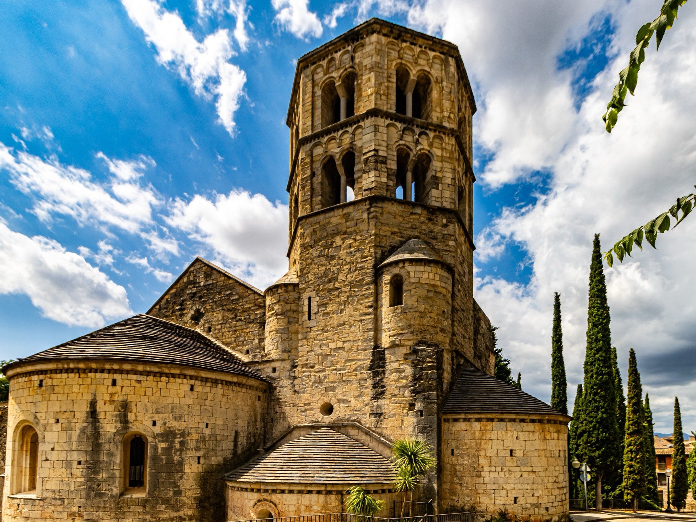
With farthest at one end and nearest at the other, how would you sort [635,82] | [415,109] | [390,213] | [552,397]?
[552,397]
[415,109]
[390,213]
[635,82]

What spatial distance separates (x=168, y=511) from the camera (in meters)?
16.0

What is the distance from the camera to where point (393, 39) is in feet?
69.2

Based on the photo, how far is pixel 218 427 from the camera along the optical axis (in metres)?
17.5

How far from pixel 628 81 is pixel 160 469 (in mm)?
16613

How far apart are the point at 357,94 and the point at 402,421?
1262 centimetres

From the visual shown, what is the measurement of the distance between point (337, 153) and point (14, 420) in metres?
14.5

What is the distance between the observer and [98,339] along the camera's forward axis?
17.8 metres

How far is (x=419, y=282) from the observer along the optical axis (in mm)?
17838

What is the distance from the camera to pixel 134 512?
15.6m

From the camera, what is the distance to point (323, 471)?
15.1 metres

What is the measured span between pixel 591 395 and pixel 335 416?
1678cm

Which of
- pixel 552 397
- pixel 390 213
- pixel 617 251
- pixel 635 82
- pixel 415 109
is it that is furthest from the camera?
pixel 552 397

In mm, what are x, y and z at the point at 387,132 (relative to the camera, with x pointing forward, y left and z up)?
(20189, -1549, 4959)

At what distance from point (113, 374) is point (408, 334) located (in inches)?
373

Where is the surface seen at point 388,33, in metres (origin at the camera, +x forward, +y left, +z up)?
(20.92, -1.62, 9.13)

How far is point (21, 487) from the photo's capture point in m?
16.5

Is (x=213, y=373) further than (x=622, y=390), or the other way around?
(x=622, y=390)

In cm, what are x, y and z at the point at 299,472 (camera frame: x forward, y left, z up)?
(1520, 139, -615)

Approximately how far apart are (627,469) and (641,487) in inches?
42.5

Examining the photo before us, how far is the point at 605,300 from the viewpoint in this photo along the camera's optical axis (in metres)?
28.4

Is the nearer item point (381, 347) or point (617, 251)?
point (617, 251)
